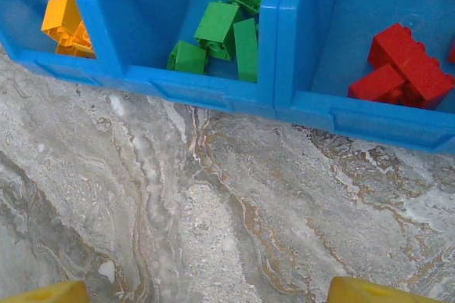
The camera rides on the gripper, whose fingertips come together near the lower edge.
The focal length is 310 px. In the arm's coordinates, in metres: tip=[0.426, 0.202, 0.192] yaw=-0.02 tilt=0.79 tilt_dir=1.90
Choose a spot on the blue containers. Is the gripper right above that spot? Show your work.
Blue containers: pixel (189, 88)
Going straight down, the gripper lands at: (277, 276)
Gap right in the image ~ -0.052 m
Gap up in the image ~ 0.151 m
Image right, in the arm's axes = (cos(yaw), sin(yaw)) = (cos(-0.02), sin(-0.02)) = (1.000, -0.020)
Image up, in the arm's axes = (-sin(yaw), cos(yaw)) = (0.020, 1.000)
Move = gap right * image right + gap up * image up = -0.052 * (1.000, -0.020) + 0.151 * (0.020, 1.000) = (-0.049, 0.152) m
New position = tip + move = (0.426, 0.202) + (-0.049, 0.152) = (0.377, 0.354) m
Distance to move = sqrt((-0.049)**2 + 0.152**2) = 0.160 m
Lined up (within 0.02 m)? 0.160 >= 0.02, so no
